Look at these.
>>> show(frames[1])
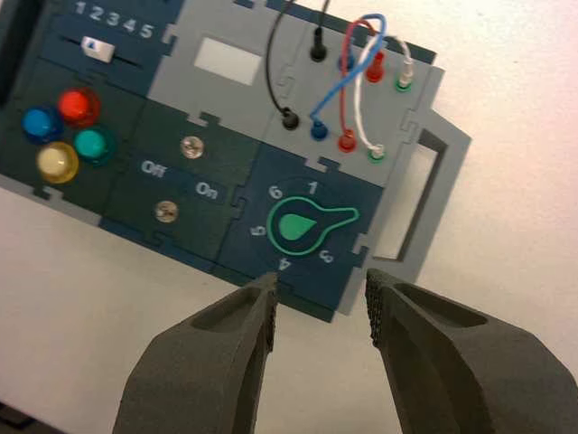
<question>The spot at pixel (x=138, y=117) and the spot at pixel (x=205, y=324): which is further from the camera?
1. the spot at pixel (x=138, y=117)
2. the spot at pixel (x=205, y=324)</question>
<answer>1</answer>
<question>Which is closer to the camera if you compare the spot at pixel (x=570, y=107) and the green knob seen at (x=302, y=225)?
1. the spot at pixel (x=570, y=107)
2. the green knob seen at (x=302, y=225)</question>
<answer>2</answer>
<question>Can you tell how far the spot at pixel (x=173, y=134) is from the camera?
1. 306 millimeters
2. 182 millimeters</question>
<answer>1</answer>
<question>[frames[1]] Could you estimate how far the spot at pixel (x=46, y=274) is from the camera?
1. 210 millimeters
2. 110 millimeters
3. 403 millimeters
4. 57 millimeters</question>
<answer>3</answer>
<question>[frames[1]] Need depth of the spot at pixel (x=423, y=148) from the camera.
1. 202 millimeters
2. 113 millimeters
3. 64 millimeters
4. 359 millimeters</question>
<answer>4</answer>
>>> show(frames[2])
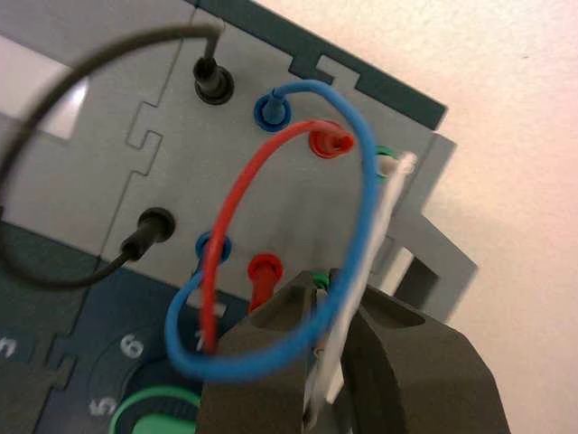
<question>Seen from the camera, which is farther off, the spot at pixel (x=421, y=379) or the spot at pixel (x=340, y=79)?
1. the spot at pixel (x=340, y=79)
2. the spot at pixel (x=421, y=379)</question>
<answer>1</answer>
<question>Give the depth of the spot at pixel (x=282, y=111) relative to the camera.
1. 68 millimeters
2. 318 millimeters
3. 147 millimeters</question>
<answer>3</answer>
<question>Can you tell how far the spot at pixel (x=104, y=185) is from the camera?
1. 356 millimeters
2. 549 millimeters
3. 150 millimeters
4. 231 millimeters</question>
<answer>3</answer>
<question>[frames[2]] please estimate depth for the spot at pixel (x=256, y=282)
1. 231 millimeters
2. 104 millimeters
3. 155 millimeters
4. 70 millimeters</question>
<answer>3</answer>
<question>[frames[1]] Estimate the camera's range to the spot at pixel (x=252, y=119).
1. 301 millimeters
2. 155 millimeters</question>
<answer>1</answer>
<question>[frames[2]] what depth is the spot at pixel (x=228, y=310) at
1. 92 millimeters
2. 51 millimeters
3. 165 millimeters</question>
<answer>3</answer>
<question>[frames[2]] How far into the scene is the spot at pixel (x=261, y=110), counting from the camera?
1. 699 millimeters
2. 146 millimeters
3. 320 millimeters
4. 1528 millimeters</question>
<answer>2</answer>
